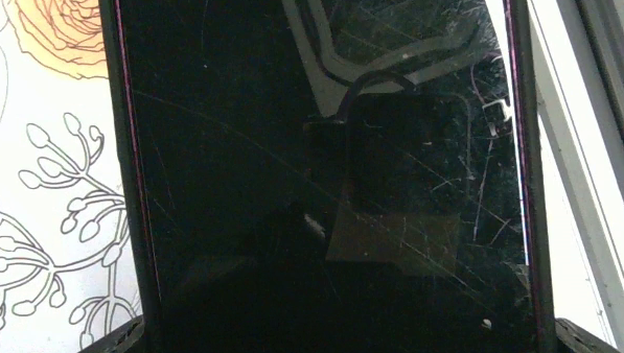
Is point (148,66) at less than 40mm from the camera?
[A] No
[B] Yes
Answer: [A]
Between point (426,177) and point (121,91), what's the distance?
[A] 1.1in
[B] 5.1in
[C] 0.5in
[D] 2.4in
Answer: [D]
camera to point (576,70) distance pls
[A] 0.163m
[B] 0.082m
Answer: [B]
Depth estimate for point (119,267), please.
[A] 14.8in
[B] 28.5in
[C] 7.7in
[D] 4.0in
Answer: [D]
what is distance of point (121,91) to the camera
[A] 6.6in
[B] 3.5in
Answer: [B]
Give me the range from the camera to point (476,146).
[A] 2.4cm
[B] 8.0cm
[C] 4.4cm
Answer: [B]
